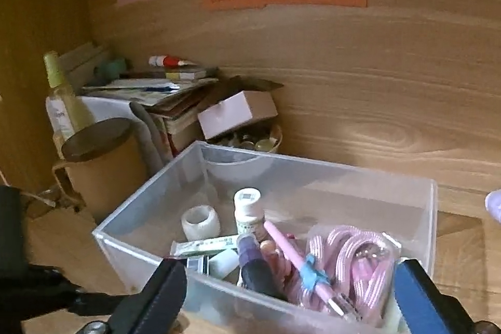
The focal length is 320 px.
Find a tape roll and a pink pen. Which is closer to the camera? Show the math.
Tape roll: pixel (200, 223), depth ≈ 33.1 cm
Pink pen: pixel (313, 279), depth ≈ 22.7 cm
Comparison: 22.7 < 33.1
Closer to the camera: pink pen
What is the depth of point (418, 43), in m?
0.30
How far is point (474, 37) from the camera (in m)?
0.27
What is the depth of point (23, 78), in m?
0.35
